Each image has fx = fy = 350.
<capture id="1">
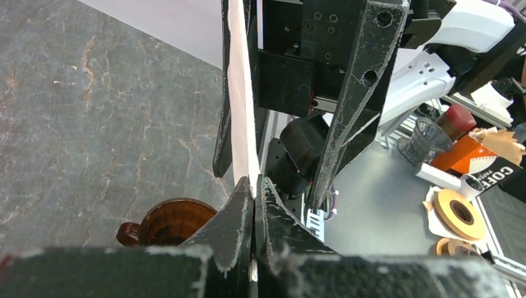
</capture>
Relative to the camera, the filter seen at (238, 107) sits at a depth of 15.2 cm.
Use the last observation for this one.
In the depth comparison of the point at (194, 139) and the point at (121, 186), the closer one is the point at (121, 186).
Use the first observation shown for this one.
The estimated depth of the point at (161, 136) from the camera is 56.2 cm.
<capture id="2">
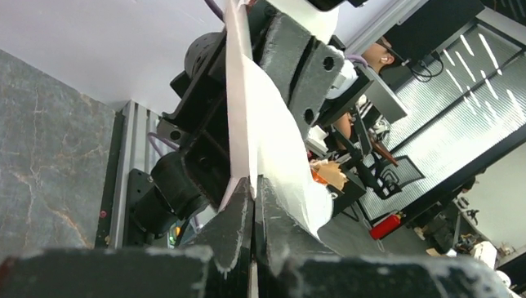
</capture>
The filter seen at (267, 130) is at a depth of 14.3 cm.
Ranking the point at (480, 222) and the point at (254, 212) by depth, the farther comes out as the point at (480, 222).
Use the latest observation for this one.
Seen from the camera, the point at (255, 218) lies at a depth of 10.1 cm.
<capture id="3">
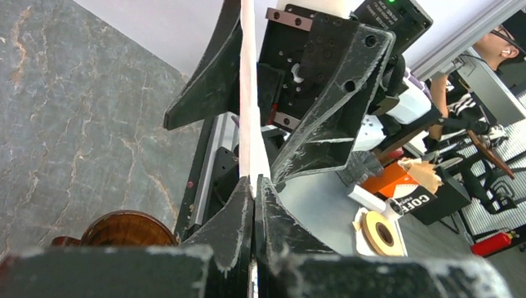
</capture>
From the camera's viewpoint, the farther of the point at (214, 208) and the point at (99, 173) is the point at (214, 208).
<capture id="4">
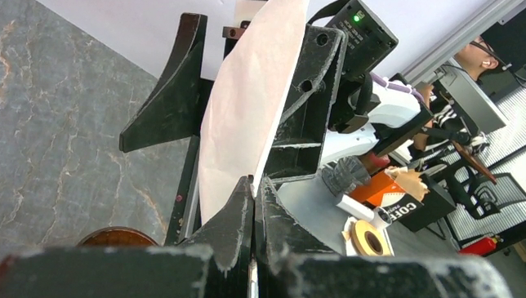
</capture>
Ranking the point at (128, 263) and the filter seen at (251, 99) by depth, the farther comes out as the filter seen at (251, 99).
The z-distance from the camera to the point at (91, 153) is 49.1 cm.
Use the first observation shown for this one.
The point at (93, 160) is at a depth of 48.1 cm.
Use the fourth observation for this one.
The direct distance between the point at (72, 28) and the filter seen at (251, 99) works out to 60.0 cm.
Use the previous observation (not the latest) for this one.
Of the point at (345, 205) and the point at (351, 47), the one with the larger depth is the point at (345, 205).
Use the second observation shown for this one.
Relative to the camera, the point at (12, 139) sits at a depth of 47.0 cm.
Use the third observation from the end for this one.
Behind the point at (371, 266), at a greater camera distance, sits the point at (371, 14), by 71.4 cm.
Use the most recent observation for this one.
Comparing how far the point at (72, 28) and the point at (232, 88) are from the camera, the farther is the point at (72, 28).
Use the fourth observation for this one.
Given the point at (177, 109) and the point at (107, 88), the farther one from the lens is the point at (107, 88).
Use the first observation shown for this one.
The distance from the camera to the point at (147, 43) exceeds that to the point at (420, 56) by 18.1 cm.
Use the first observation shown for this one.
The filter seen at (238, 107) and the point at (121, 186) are 37.6 cm apart.
